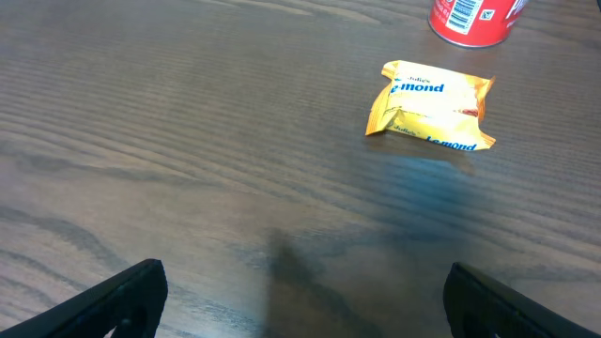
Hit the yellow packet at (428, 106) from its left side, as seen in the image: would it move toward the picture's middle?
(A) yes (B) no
B

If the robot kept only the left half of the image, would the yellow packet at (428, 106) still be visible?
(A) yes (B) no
B

